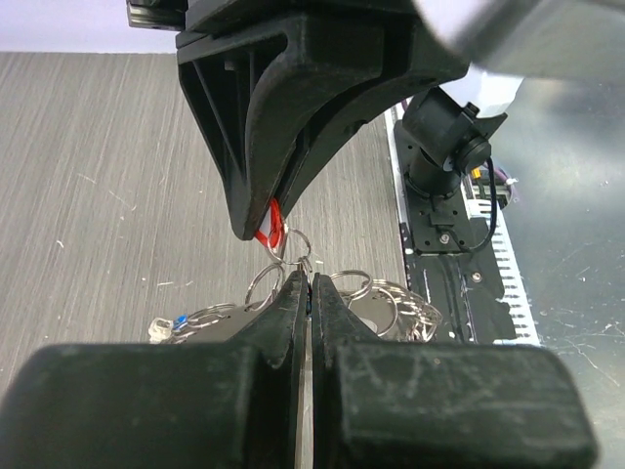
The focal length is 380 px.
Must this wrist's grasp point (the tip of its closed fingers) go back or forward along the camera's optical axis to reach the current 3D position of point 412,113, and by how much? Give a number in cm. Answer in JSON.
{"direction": "forward", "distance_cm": 23.1}

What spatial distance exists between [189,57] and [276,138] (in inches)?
1.80

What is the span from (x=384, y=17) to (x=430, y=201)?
404mm

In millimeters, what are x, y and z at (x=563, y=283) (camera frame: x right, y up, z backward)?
(283, -54, -427)

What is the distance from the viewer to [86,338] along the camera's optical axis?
390 millimetres

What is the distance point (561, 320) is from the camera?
0.407 m

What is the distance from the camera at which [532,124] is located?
0.539m

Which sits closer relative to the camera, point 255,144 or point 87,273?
point 255,144

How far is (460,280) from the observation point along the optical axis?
1.399 ft

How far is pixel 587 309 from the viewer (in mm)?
413

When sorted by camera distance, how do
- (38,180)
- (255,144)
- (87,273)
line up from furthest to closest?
1. (38,180)
2. (87,273)
3. (255,144)

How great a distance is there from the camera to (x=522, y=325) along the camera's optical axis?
1.327ft

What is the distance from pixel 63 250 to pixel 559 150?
0.641 m

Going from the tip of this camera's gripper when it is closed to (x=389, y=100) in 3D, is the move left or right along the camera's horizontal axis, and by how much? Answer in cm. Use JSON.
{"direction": "right", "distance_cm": 2.5}

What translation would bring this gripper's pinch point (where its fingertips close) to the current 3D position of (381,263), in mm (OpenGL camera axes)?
(80, -14, -287)

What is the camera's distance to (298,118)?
110 millimetres

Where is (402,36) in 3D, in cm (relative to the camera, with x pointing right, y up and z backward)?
(2.1, 4.7, -9.0)

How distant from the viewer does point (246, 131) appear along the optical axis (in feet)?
0.382

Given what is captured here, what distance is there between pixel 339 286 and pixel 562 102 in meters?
0.446

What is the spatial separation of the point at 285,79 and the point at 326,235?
369 mm

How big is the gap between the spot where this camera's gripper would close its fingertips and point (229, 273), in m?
0.292

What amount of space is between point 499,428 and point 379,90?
0.090m

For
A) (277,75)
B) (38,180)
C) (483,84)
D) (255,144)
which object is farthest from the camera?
(38,180)

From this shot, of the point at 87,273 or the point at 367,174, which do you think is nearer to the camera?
the point at 87,273

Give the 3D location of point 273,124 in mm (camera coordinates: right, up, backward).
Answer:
(-11, 32, -110)

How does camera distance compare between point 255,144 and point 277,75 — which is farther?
point 255,144

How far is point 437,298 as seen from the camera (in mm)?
418
